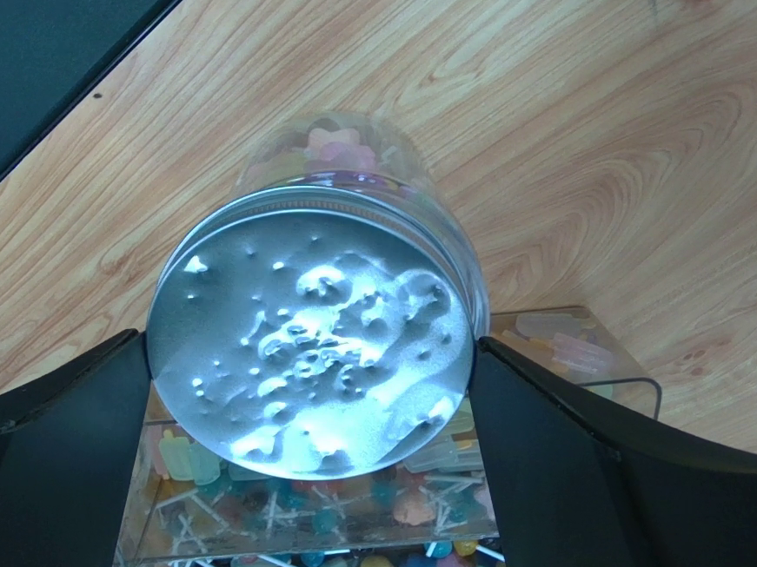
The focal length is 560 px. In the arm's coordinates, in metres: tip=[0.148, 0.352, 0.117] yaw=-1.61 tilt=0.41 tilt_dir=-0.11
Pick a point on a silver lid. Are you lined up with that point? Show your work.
Silver lid: pixel (312, 344)
Where the gripper would land: (310, 347)
Gap right in the picture ≈ 0.000 m
Gap up in the picture ≈ 0.010 m
Picture right, in the arm's axes = (cos(yaw), sin(yaw)) = (cos(-1.61), sin(-1.61)) = (-0.039, -0.999)
Picture up, in the arm's axes = (-sin(yaw), cos(yaw)) = (0.999, -0.039)
Move = gap right * picture right + gap up * picture up = 0.000 * (-0.039, -0.999) + 0.010 * (0.999, -0.039) = (0.010, 0.000) m
Goal = tip + move = (0.148, 0.352) + (0.010, 0.000) = (0.158, 0.352) m
Distance to move = sqrt(0.010^2 + 0.000^2) = 0.010 m
Lined up (within 0.02 m)? 0.010 < 0.02, so yes
